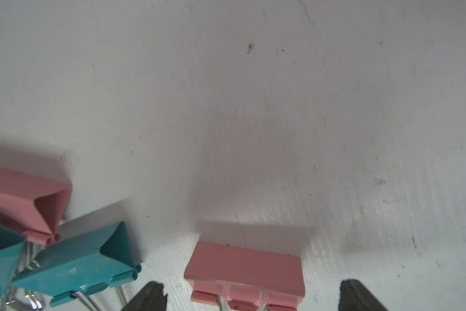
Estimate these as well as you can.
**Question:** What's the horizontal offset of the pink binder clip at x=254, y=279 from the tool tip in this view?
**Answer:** Right by 0.004m

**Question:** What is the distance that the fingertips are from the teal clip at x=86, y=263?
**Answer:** Around 0.071m

